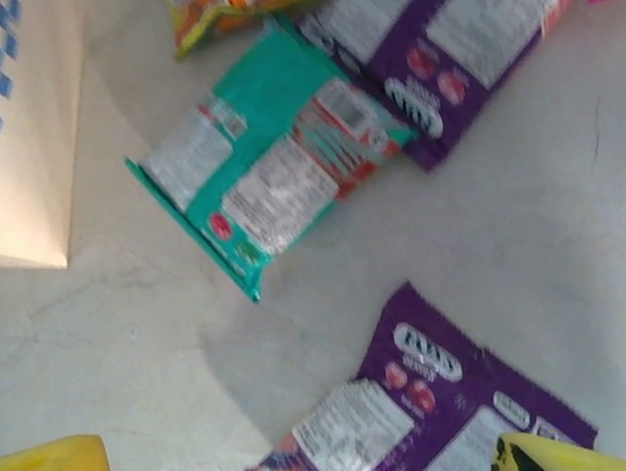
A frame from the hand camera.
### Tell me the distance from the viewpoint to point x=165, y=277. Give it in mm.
367

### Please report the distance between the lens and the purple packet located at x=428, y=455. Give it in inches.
10.9

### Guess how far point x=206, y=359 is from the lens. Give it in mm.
351

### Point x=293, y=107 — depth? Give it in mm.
319

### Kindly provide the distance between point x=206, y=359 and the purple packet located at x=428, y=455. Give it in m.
0.159

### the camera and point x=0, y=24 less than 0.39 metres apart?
yes

